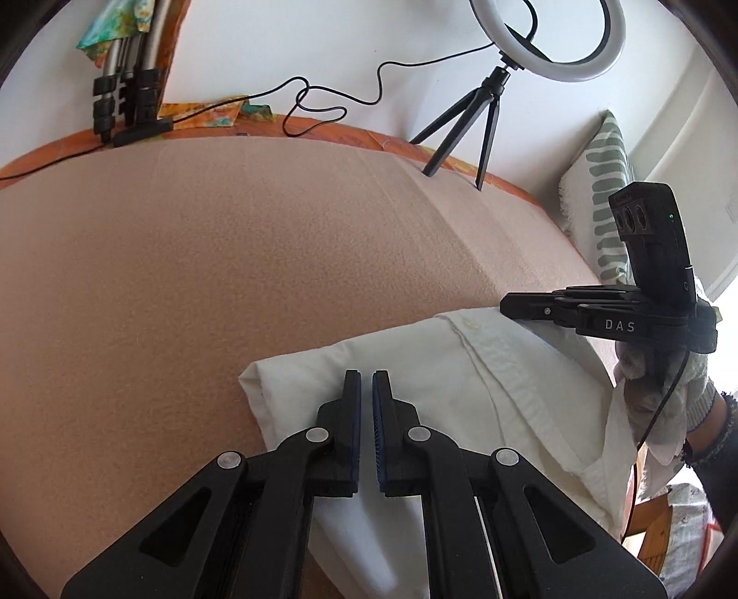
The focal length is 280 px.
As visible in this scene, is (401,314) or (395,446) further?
(401,314)

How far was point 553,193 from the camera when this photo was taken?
25.95 inches

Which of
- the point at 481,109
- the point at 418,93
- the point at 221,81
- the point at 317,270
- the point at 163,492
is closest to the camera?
the point at 163,492

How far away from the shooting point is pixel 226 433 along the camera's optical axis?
9.7cm

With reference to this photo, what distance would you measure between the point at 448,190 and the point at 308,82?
23.7cm

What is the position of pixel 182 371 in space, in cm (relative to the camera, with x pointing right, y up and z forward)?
(-7.9, -2.9, 10.3)

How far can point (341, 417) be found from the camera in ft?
0.286

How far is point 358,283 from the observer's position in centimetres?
17.3

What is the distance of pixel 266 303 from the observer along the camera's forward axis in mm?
140

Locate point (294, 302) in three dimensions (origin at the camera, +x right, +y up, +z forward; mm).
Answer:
(-37, 2, 147)

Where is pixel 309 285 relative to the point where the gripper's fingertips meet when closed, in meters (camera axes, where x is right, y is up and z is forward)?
(-0.031, 0.046, 0.027)

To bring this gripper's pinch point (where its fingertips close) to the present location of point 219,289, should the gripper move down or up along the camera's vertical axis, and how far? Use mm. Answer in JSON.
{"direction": "up", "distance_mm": 43}

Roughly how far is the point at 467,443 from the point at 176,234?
0.663ft

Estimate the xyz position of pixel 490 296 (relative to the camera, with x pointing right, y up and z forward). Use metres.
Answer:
(0.109, 0.008, 0.225)

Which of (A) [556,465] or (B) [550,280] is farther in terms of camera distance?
(B) [550,280]

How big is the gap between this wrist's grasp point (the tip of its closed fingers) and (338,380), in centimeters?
1.6

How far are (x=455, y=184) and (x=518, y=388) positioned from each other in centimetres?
31.3

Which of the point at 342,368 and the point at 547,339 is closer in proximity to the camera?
the point at 342,368

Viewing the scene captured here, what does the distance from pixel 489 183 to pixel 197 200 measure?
0.521m

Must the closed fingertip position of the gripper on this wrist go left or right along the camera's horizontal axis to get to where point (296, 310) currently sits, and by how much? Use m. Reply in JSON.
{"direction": "left", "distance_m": 0.035}

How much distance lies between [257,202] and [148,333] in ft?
0.390

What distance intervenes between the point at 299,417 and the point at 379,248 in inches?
5.36

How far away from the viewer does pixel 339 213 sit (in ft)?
0.686

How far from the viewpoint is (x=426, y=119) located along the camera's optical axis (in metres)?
0.394

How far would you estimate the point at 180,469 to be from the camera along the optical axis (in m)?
0.080

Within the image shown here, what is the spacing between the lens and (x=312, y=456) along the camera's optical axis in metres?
0.069

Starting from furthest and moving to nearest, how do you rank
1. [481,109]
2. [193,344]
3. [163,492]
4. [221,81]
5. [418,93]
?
[418,93] > [481,109] > [221,81] > [193,344] > [163,492]
